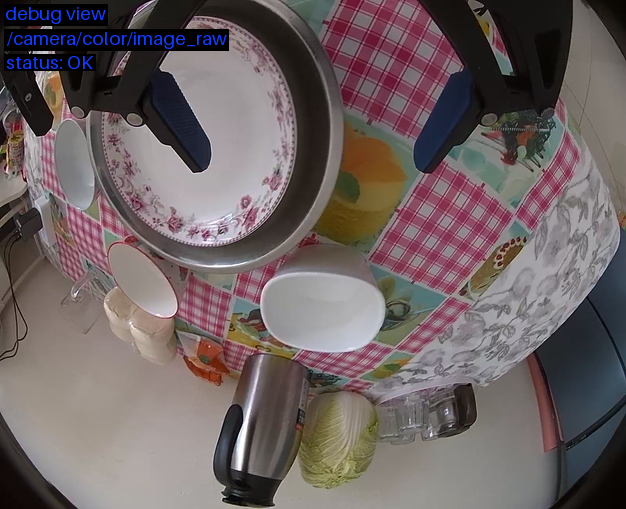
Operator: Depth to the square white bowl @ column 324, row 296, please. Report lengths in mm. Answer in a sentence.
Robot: The estimated depth of the square white bowl @ column 324, row 296 from the camera is 268 millimeters.
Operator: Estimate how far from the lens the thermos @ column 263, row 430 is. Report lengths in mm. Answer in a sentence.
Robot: The distance between the camera and the thermos @ column 263, row 430 comes out to 258 millimeters.
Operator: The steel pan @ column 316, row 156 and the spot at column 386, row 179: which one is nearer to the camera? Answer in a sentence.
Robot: Between the steel pan @ column 316, row 156 and the spot at column 386, row 179, the one closer to the camera is the steel pan @ column 316, row 156.
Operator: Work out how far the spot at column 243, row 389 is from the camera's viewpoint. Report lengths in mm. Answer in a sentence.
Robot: The spot at column 243, row 389 lies at roughly 322 millimeters from the camera.
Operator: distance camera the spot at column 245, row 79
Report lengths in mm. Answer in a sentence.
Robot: The spot at column 245, row 79 lies at roughly 128 millimeters from the camera.
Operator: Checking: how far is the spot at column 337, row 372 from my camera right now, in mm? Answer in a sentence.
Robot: The distance between the lens and the spot at column 337, row 372 is 373 millimeters.
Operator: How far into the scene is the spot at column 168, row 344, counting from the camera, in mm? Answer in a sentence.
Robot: The spot at column 168, row 344 has a depth from the camera of 327 millimeters.
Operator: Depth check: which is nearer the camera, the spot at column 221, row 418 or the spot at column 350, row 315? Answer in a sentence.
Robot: Comparing the spot at column 221, row 418 and the spot at column 350, row 315, the smaller distance from the camera belongs to the spot at column 350, row 315.
